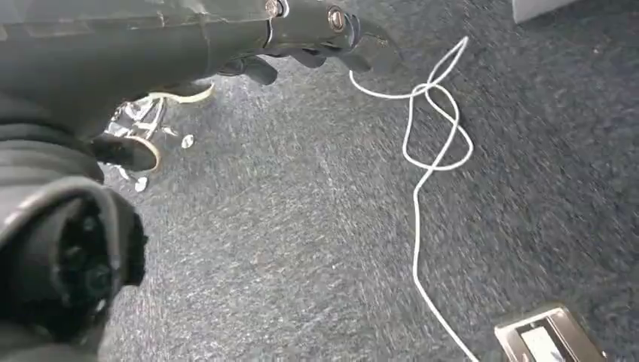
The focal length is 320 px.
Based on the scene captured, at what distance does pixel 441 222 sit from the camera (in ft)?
1.95

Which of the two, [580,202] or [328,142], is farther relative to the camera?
[328,142]

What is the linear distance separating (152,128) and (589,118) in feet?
3.35

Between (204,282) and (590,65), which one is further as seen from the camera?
(204,282)

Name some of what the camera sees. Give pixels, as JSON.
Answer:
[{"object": "looped white cable", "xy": [433, 128]}]

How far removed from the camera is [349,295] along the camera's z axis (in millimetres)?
610

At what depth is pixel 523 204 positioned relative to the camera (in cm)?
55.0

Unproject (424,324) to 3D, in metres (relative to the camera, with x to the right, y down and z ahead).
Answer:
(0.167, 0.239, 0.538)

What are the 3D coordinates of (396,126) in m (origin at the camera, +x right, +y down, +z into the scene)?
(0.159, -0.123, 0.713)

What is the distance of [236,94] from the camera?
3.148ft

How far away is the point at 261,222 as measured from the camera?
75.6 cm

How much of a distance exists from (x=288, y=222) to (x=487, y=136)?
44.6 cm

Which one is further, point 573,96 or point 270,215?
point 270,215

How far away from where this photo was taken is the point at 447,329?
0.52m

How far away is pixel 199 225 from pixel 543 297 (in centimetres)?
74.2

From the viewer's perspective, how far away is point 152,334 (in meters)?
0.75

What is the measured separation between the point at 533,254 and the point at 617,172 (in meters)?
0.19

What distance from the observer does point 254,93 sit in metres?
0.93
